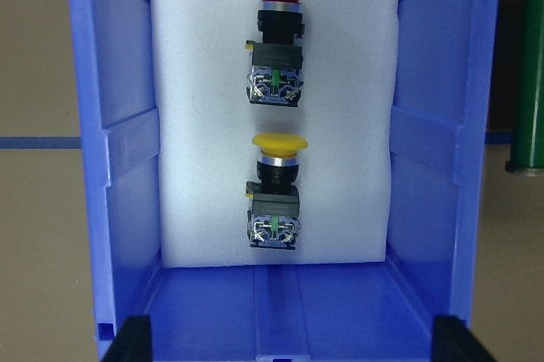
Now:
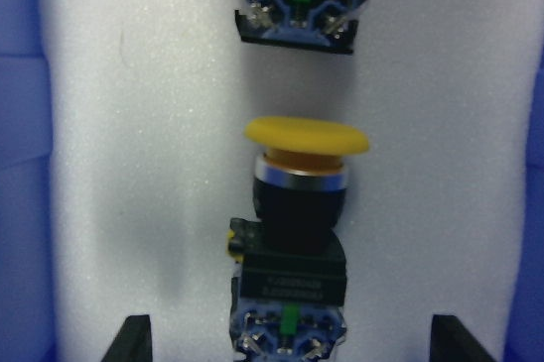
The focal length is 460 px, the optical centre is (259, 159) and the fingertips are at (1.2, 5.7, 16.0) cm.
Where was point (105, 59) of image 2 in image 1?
[185, 108]
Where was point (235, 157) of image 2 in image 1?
[248, 152]
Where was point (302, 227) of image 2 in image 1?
[279, 182]
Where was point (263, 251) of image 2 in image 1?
[262, 194]
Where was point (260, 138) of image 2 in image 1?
[259, 143]
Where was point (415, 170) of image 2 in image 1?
[335, 155]
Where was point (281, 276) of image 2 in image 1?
[270, 204]
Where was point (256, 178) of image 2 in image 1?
[258, 161]
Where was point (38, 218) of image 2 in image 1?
[155, 184]
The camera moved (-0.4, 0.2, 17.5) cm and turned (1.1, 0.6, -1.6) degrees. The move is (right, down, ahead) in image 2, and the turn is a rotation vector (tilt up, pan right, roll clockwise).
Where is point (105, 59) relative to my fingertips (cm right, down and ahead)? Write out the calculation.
Same point in image 1: (185, 108)
Lens distortion: small
With the camera's turn undone = (185, 108) rotated by (-1.1, -0.6, 1.6) degrees = (182, 115)
Disparity in x = 182 - 105 = 77 px
Pixels from centre = 182 - 259 = -77 px
Depth = (focal length · move right - pixels from centre · move ahead) / disparity = (460 · (-0.4) - (-77) · 17.5) / 77 = (-184 - (-1347.5)) / 77 = 1163.5 / 77 = 15.1 cm
Right of the camera = (x - centre x) · depth / focal length = (105 - 259) · 15.1 / 460 = -5.1 cm
Down from the camera = (y - centre y) · depth / focal length = (59 - 159) · 15.1 / 460 = -3.3 cm
Offset = (right, down, depth) - fingertips = (-5.1, -3.3, 15.1) - (1.2, 5.7, 16.0) = (-6.3, -9.0, -0.9) cm
Would the fingertips close on that exact spot? no
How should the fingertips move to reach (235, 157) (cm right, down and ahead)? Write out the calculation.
Same point in image 1: (248, 152)
Lens distortion: small
With the camera's turn undone = (248, 152) rotated by (-1.1, -0.6, 1.6) degrees = (243, 160)
Disparity in x = 243 - 235 = 8 px, too small to triangulate
Estimated depth ≈ 16.4 cm
Right of the camera = (x - centre x) · depth / focal length = (235 - 259) · 16.4 / 460 = -0.9 cm
Down from the camera = (y - centre y) · depth / focal length = (157 - 159) · 16.4 / 460 = -0.1 cm
Offset = (right, down, depth) - fingertips = (-0.9, -0.1, 16.4) - (1.2, 5.7, 16.0) = (-2.1, -5.8, 0.4) cm
Would the fingertips close on that exact spot? no
